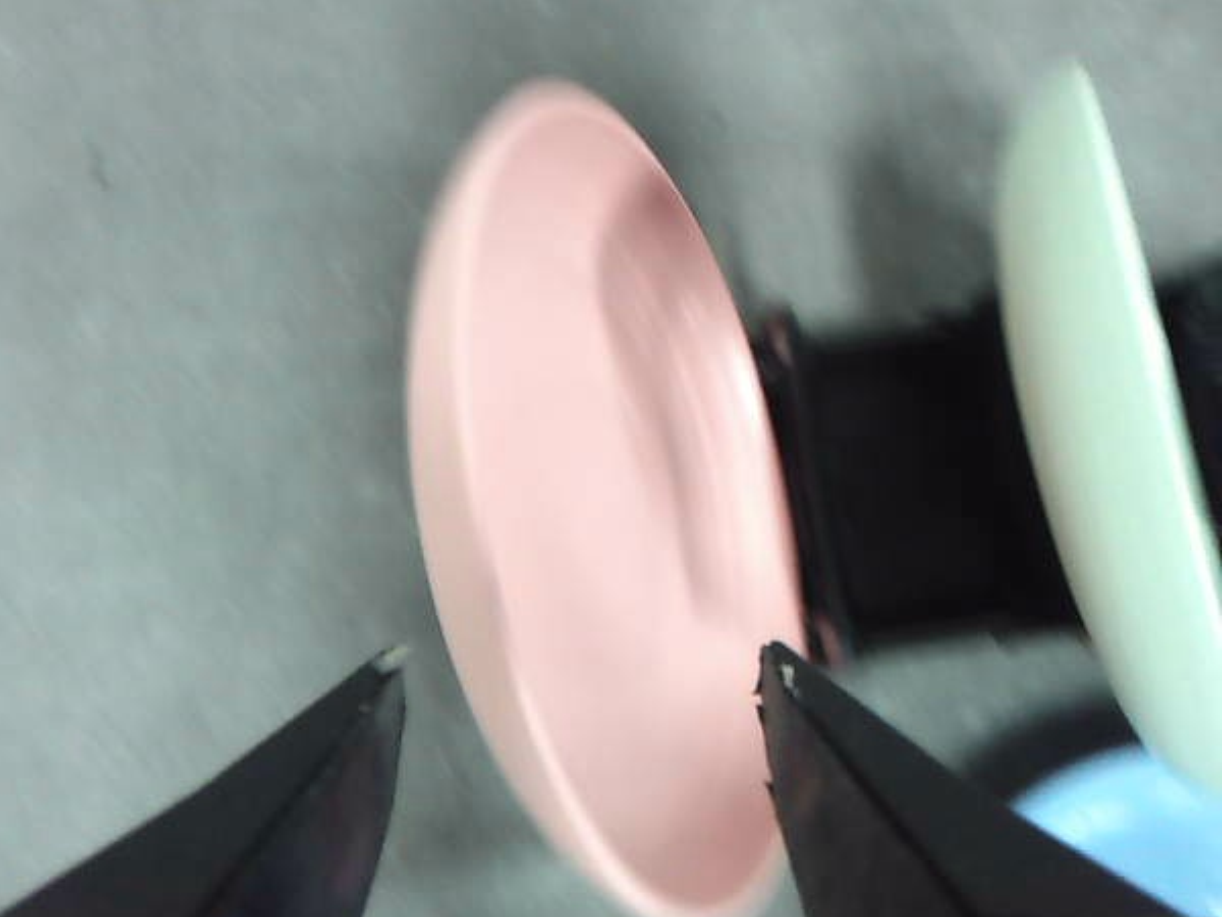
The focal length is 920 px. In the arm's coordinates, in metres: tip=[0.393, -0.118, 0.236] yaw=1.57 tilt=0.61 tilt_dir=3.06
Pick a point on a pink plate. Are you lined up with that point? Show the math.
Pink plate: pixel (591, 577)
Spot straight below the gripper: (560, 686)
Offset right in the picture ≈ 0.007 m
Offset up in the picture ≈ 0.027 m
Picture right, in the arm's axes = (cos(yaw), sin(yaw)) = (cos(1.57), sin(1.57)) = (0.001, 1.000)
Picture up, in the arm's axes = (-sin(yaw), cos(yaw)) = (-1.000, 0.001)
Move = offset right × picture right + offset up × picture up = 0.007 × (0.001, 1.000) + 0.027 × (-1.000, 0.001) = (-0.027, 0.007) m
Target = tip + move = (0.393, -0.118) + (-0.027, 0.007) = (0.366, -0.111) m
Length of the move = √((-0.027)² + 0.007²) = 0.028 m
Lined up (within 0.02 m)? 0.028 ≥ 0.02, so no
